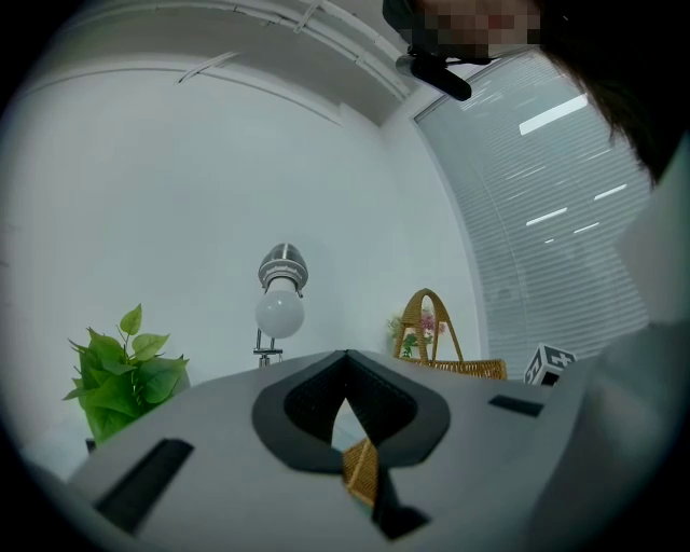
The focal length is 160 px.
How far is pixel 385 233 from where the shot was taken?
73.9cm

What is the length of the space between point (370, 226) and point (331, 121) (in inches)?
29.18

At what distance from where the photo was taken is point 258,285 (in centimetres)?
37.7

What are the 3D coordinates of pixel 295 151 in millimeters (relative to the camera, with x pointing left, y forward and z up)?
(194, 551, 487)

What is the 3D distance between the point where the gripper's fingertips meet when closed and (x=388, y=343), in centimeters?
54.2

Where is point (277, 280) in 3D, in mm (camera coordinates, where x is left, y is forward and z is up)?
(71, 166, -9)

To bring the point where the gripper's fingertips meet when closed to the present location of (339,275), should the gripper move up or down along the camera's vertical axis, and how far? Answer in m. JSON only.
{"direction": "up", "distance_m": 0.044}

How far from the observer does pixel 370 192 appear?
0.761m

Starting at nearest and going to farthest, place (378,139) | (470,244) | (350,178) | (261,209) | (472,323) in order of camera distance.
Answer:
(261,209) < (472,323) < (470,244) < (350,178) < (378,139)

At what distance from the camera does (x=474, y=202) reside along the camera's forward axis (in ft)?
1.944

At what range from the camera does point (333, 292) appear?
1.638 ft

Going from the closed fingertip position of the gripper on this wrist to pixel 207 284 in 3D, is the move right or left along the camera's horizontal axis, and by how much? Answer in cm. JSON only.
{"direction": "left", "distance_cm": 32.1}

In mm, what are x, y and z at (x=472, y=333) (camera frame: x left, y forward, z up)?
(-507, 522, -242)

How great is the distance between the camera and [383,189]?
0.846 m

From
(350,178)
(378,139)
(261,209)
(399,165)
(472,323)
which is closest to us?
(261,209)

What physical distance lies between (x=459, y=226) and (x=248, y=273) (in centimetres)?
82.8

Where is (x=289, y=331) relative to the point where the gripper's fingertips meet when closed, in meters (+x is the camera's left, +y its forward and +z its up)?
(0.060, 0.034, -0.003)

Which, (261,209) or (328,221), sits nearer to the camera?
(261,209)

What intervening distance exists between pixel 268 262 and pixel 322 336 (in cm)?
33.2

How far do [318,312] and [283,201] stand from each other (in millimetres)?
360

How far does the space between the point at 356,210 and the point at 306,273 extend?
1.778 ft

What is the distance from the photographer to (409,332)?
17.78 inches

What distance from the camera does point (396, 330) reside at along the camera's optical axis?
0.486 metres

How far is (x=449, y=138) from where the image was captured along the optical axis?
2.267 feet

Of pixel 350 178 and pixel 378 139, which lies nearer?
pixel 350 178

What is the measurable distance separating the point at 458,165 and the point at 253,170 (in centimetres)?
94.4

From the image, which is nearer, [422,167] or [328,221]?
[328,221]
